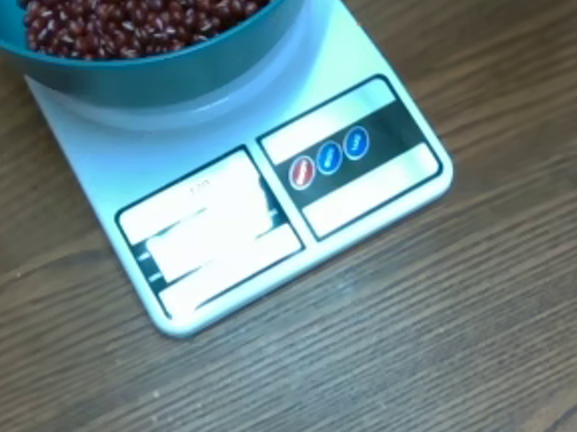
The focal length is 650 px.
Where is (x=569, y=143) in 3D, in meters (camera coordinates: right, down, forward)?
(0.133, -0.034, 0.325)

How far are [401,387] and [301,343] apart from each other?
4.7 centimetres

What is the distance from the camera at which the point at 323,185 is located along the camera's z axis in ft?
0.973

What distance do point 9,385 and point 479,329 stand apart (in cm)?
21.1

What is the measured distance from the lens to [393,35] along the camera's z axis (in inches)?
13.66

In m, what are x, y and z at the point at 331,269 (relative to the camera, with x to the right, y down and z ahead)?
(0.019, 0.025, 0.300)

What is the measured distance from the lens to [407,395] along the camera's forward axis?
280 mm

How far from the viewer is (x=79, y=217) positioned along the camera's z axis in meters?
0.308

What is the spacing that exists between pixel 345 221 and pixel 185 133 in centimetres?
8.3

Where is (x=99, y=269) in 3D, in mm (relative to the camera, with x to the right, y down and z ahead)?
(-89, 25, 298)

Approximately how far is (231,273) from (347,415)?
79mm

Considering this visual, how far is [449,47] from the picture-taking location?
0.345 meters

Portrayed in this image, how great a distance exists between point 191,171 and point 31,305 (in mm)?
97

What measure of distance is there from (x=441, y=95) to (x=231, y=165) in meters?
0.114

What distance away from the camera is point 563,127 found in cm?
32.8

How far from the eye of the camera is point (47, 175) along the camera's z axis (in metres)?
0.316

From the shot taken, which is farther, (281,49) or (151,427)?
(281,49)

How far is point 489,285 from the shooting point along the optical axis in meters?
0.299

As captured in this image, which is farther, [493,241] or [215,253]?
[493,241]

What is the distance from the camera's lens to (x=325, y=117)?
30.5cm

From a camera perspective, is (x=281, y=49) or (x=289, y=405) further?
(x=281, y=49)
